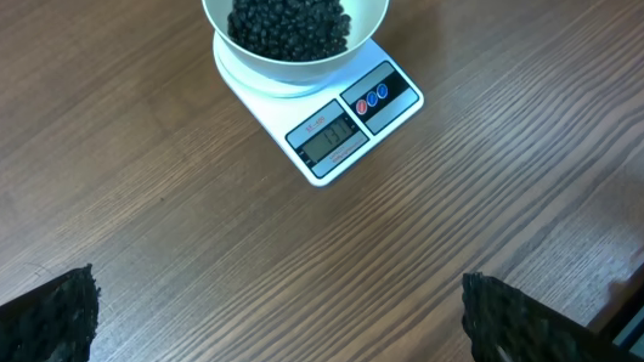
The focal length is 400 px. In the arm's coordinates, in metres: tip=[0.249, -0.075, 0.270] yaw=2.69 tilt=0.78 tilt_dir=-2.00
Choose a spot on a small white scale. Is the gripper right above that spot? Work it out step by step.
Small white scale: at (329, 119)
Where the gripper would land: (293, 288)
Gap right in the image ~ 0.036 m
Gap up in the image ~ 0.160 m
Image right, in the arm's axes = (cos(yaw), sin(yaw)) = (cos(2.69), sin(2.69)) = (-0.900, 0.436)
Image up, in the arm's axes = (-sin(yaw), cos(yaw)) = (-0.436, -0.900)
Move = gap right * image right + gap up * image up = 0.036 * (-0.900, 0.436) + 0.160 * (-0.436, -0.900) = (-0.102, -0.128) m
New position = tip + move = (0.249, -0.075) + (-0.102, -0.128) = (0.147, -0.203) m
Distance to move = sqrt((-0.102)**2 + (-0.128)**2) = 0.164 m
Lined up (within 0.02 m)? 0.164 >= 0.02, so no
